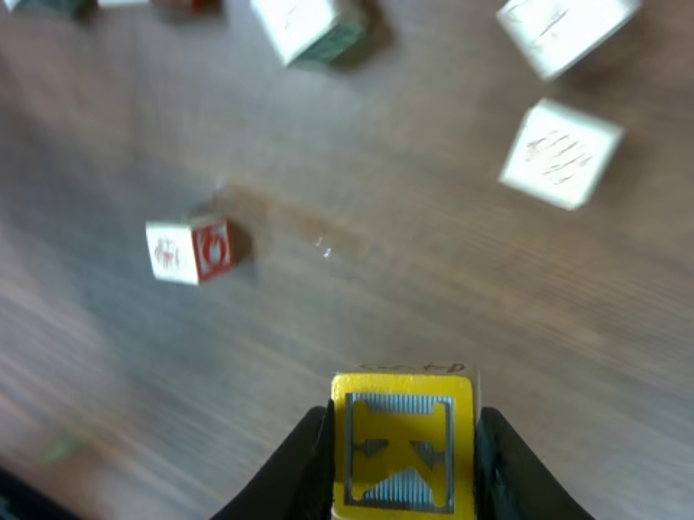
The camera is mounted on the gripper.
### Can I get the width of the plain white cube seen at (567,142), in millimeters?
A gripper closing on the plain white cube seen at (567,142) needs an opening of about 33 mm.

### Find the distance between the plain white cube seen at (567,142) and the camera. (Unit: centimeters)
Seen from the camera, the plain white cube seen at (567,142) lies at a depth of 16.9 cm.

